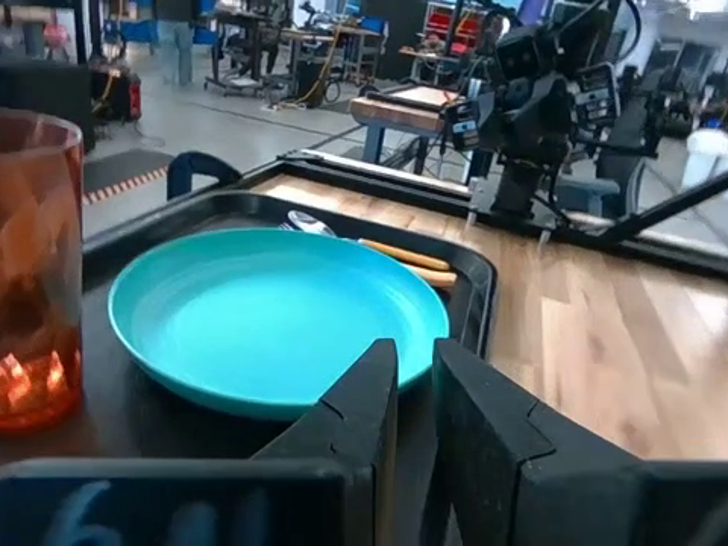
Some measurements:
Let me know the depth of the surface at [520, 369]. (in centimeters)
The depth is 40.4 centimeters.
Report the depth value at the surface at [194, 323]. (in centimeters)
Approximately 37.8 centimeters.
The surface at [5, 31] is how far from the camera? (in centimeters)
I'd estimate 314.4 centimeters.
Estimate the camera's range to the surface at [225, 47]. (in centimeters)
It's roughly 536.3 centimeters from the lens.
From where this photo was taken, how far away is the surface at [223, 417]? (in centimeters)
The camera is 30.2 centimeters from the surface at [223, 417].
